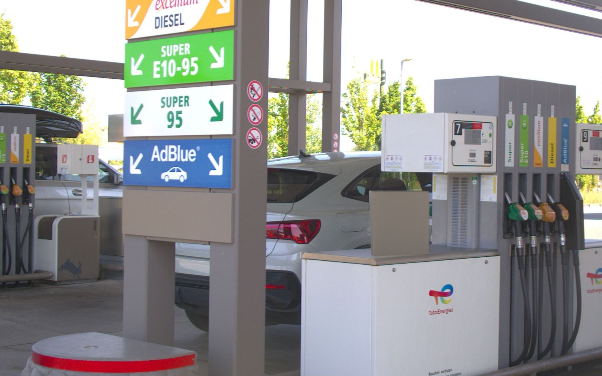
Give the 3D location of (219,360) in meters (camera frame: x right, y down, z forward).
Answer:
(-0.37, 0.82, 5.04)

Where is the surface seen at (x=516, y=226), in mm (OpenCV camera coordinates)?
(1381, 267, 6832)

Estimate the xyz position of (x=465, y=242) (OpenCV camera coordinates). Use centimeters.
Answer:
(108, 37, 692)

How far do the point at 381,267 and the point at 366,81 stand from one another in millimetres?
34932

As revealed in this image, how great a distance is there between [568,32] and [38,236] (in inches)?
264

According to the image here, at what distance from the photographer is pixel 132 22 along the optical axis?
215 inches

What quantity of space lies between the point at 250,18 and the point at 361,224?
3246mm

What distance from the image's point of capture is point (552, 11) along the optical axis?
7998 millimetres

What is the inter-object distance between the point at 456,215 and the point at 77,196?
8497 millimetres

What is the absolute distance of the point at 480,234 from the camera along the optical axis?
270 inches

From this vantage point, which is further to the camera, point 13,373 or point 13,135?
point 13,135

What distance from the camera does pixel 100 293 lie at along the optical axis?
39.0 feet

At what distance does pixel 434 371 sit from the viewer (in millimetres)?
6273

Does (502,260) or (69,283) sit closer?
(502,260)

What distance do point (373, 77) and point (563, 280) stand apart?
3363 centimetres

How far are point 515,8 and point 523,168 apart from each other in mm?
1425

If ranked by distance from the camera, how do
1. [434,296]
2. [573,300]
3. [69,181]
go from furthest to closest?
[69,181], [573,300], [434,296]

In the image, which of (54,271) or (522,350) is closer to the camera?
(522,350)

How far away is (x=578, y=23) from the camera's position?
831cm

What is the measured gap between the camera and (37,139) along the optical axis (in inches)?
484

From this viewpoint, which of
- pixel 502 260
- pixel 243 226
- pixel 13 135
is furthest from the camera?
pixel 13 135

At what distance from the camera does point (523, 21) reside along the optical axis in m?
7.92

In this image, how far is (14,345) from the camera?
8702mm
